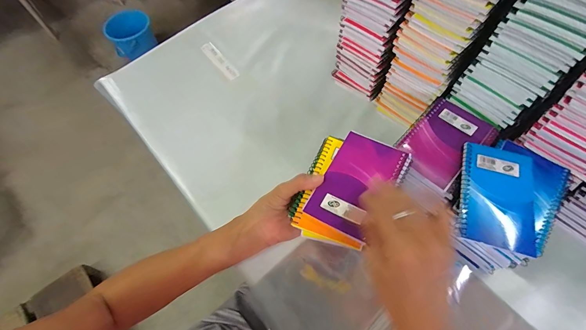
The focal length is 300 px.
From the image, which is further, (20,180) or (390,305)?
(20,180)

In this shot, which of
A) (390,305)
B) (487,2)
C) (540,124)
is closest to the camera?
(390,305)

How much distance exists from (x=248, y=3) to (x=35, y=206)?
1.53m

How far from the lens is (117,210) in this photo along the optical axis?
1.50 meters

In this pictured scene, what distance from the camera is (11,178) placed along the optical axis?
157.1cm

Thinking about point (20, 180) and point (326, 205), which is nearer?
point (326, 205)

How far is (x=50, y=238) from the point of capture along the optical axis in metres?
1.44

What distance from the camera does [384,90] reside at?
1.764 ft

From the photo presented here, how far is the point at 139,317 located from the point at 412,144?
0.41 metres

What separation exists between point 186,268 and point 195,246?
0.092ft

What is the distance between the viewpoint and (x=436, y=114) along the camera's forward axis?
428mm

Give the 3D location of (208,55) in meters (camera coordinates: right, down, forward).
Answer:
(-0.181, -0.237, 0.647)

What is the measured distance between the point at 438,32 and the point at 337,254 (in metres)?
0.35

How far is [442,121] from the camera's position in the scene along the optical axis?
423mm

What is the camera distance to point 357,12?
1.529 ft

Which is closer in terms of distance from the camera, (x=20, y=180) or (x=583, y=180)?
(x=583, y=180)

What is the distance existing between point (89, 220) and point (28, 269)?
0.33 m

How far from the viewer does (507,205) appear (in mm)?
357

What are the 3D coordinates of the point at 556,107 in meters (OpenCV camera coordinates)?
(0.309, -0.067, 0.352)

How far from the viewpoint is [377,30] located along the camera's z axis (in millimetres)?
460

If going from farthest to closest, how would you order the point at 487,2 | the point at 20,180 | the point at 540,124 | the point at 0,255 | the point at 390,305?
the point at 20,180 → the point at 0,255 → the point at 540,124 → the point at 487,2 → the point at 390,305

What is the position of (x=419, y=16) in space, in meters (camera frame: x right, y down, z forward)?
(0.170, -0.199, 0.403)

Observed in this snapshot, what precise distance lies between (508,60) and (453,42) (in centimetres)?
6.7
